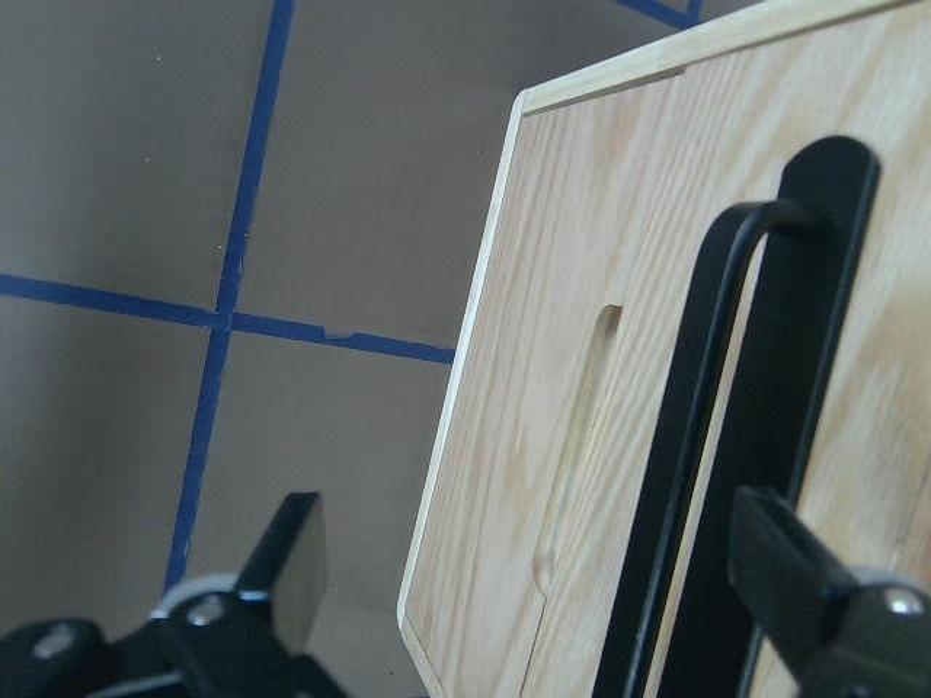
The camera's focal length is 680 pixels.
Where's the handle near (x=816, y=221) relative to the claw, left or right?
Right.
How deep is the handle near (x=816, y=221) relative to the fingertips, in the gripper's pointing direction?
Roughly 1.0 in.
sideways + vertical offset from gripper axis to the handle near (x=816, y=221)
2.8 in to the right and 2.6 in up.
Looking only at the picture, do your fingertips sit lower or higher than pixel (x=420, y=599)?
Higher.
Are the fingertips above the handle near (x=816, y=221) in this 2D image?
No.
